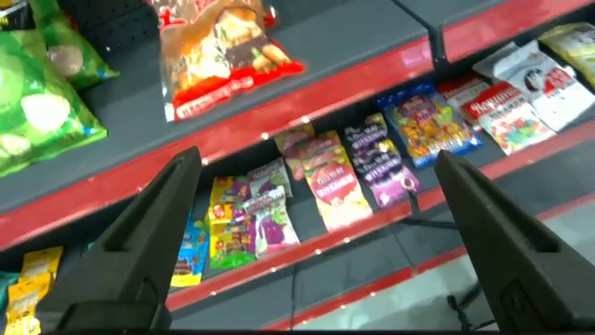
The estimated depth of the surface at (124, 48) from the camera is 553mm.
The surface at (273, 250) is at a depth of 711mm.
The surface at (376, 20) has a depth from the camera of 415mm.
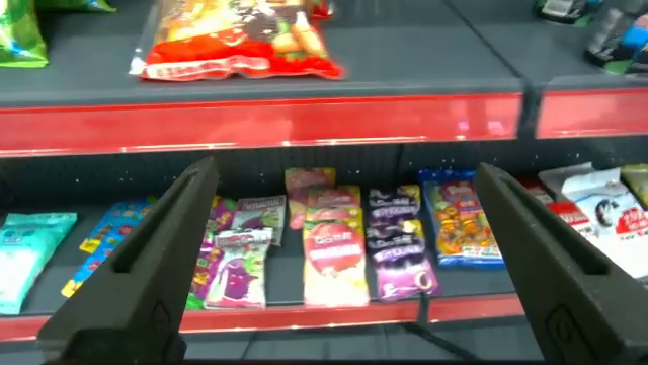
The estimated depth of the surface at (64, 68) from the camera is 321mm.
The surface at (221, 250) is at a depth of 635mm.
The surface at (509, 345) has a depth from the camera of 927mm.
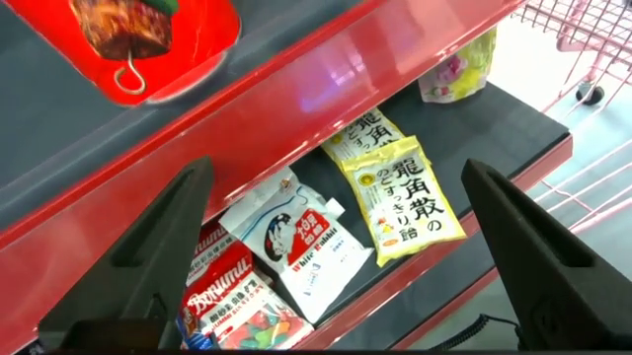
The estimated depth of the surface at (434, 337) from the camera is 873mm.
The surface at (350, 313) is at a depth of 485mm.
The surface at (311, 136) has a depth from the camera of 145mm.
